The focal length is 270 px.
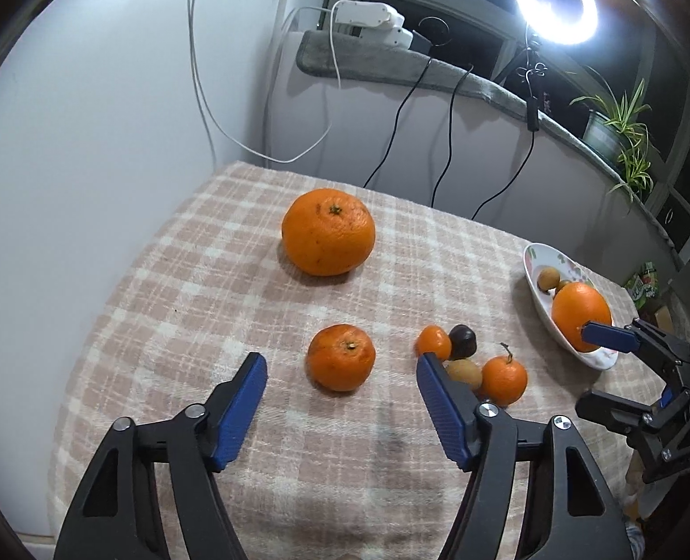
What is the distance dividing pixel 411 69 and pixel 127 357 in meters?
0.50

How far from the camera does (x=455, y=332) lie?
0.601 feet

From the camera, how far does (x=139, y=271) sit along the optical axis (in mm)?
174

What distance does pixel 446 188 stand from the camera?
0.49m

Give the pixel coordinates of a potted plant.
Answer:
(621, 124)

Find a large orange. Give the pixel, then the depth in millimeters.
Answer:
(328, 232), 183 millimeters

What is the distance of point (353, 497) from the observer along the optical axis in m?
0.11

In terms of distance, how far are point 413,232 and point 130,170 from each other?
0.27 metres

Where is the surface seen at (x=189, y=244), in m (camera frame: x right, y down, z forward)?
(-0.133, -0.031, 0.205)

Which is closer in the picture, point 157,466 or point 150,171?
point 157,466

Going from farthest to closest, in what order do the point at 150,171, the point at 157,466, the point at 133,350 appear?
the point at 150,171 → the point at 133,350 → the point at 157,466

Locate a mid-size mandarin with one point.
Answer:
(340, 357)

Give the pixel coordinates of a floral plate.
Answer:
[534,274]

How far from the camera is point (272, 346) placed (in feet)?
0.54

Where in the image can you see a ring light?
(556,11)

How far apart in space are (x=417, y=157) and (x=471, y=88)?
0.17 m

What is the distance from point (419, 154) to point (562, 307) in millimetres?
365

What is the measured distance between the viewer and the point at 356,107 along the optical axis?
39.8cm

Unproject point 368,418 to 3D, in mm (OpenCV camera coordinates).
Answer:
(14, 80, 144)

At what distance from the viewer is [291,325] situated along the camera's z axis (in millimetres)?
177

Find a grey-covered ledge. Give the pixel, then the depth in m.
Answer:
(392,66), 0.331 m

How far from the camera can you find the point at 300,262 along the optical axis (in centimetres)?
19.4

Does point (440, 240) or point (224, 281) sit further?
point (440, 240)
